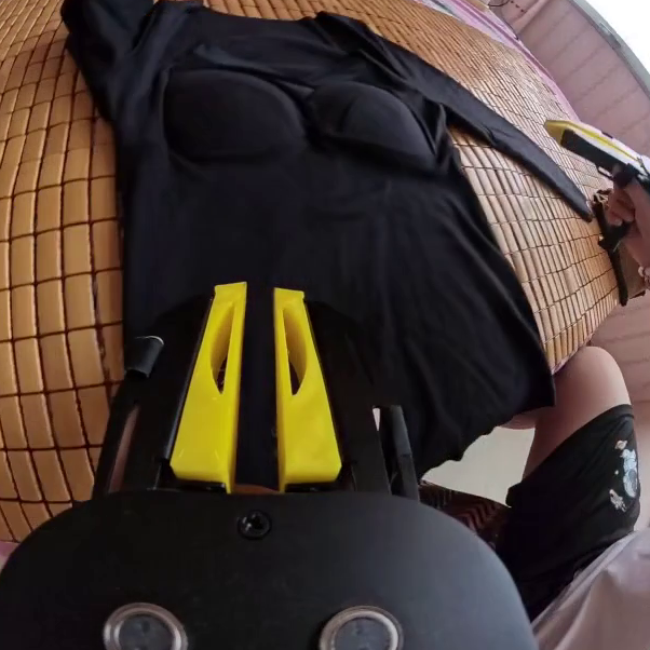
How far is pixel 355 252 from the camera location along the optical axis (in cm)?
25.3

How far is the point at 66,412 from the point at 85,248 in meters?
0.120

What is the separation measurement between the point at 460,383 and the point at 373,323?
0.110 metres

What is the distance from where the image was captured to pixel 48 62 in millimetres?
155

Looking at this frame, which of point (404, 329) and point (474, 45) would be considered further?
point (474, 45)

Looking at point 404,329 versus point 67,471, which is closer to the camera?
point 67,471

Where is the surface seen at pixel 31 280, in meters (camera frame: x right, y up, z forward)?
(-0.211, 0.026, 0.151)

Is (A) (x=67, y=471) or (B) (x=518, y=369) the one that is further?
(B) (x=518, y=369)

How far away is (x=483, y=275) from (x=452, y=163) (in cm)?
14.0

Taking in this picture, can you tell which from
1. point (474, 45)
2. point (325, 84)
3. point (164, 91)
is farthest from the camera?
point (474, 45)

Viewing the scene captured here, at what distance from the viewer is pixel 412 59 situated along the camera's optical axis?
1.217 ft

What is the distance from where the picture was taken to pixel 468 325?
0.957ft

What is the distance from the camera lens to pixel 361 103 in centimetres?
26.8

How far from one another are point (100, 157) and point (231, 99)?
130 mm

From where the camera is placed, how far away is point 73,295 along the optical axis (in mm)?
164

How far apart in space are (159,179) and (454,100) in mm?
455

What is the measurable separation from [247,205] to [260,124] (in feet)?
0.286

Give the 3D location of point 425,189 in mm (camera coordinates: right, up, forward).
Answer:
(114, 142, 303)

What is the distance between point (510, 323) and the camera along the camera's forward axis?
0.318 m

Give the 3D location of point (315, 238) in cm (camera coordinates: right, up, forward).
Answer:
(-0.6, 7.0, 24.0)

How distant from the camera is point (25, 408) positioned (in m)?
0.141

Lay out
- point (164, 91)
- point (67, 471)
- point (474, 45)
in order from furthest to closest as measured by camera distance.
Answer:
point (474, 45) → point (164, 91) → point (67, 471)

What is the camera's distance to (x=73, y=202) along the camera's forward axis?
168mm
